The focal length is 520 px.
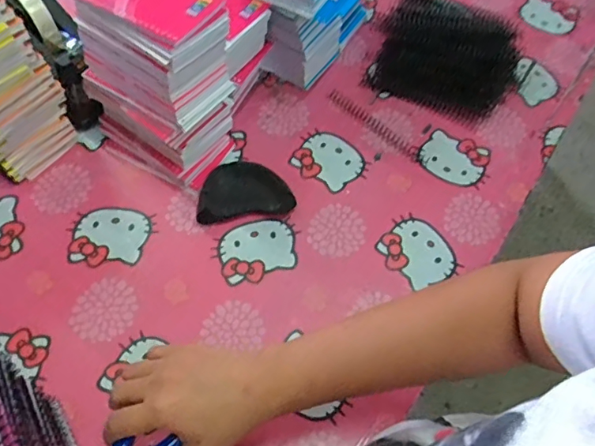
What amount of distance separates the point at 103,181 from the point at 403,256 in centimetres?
34.8

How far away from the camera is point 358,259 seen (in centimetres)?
55.5

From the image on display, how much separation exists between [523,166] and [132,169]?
1.514 ft

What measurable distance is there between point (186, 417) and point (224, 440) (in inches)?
1.26

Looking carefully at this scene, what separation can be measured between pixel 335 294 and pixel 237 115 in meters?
0.263

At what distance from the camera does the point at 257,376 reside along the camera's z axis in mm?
373

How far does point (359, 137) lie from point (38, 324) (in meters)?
0.411

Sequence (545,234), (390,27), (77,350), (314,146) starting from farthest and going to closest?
(545,234), (390,27), (314,146), (77,350)

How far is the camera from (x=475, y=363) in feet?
1.219

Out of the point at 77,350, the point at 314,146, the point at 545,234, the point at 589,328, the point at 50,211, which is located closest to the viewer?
the point at 589,328

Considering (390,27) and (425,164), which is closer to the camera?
(425,164)

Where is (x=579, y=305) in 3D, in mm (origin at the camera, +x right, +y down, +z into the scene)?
(162, 48, 301)

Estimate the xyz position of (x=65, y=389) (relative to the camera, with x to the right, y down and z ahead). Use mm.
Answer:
(-216, 155, 470)

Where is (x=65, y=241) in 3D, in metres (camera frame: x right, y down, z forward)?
(-0.248, 0.020, 0.546)

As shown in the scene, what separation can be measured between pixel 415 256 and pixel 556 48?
0.396m

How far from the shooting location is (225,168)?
58.3 cm

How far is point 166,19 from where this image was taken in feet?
1.600

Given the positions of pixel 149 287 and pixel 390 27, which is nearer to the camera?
pixel 149 287

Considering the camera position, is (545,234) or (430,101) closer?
(430,101)

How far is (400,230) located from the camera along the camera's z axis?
1.897ft

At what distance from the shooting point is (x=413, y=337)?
0.371 metres

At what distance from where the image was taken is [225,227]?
0.560 metres

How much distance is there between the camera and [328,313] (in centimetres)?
52.1
